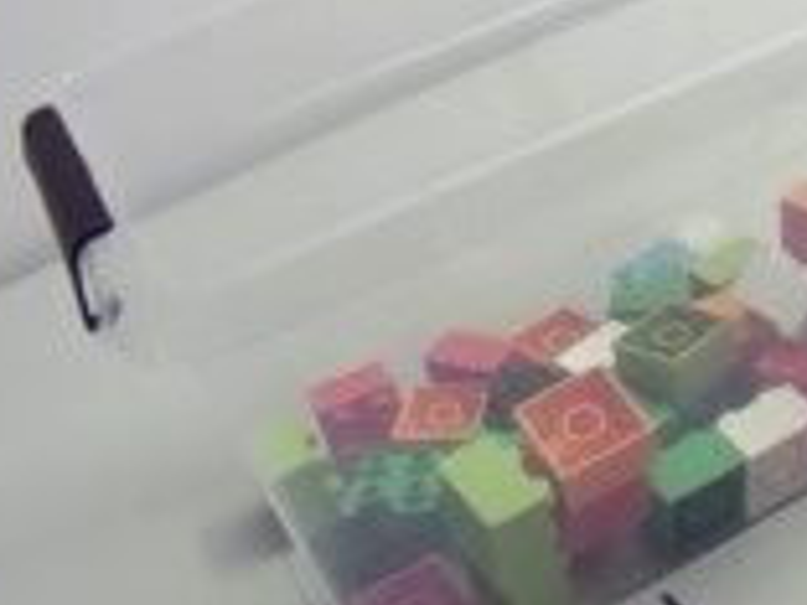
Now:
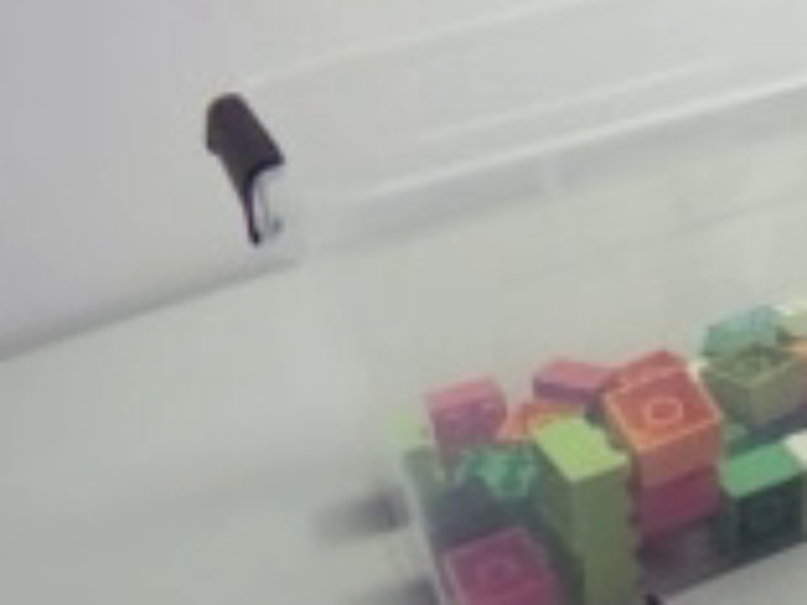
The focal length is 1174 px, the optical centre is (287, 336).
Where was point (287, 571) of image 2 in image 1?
[185, 604]
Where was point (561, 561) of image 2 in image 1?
[486, 599]
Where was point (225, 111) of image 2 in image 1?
[41, 128]
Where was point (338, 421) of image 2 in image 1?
[219, 409]
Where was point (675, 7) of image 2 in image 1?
out of view
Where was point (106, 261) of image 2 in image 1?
out of view
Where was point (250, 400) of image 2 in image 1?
[122, 389]
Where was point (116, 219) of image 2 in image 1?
out of view
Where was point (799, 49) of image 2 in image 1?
out of view
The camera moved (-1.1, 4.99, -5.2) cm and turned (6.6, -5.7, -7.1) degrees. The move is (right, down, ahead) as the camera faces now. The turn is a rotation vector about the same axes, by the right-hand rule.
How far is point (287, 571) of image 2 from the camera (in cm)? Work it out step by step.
In image 1: (185, 604)
Lens distortion: small
Without the rotation = (185, 604) rotated by (-6.6, 5.7, 7.1) degrees = (259, 741)
Disparity in y = 741 - 571 = 170 px
Pixels from centre = 741 - 336 = 405 px
Depth = (focal length * move down - pixels from centre * move ahead) / disparity = (1174 * 4.99 - 405 * (-5.2)) / 170 = (5858.26 - (-2106)) / 170 = 7964.26 / 170 = 46.8 cm
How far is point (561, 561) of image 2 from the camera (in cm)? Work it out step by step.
In image 1: (486, 599)
Lens distortion: too large to triangulate
Depth by eye ≈ 36.9 cm
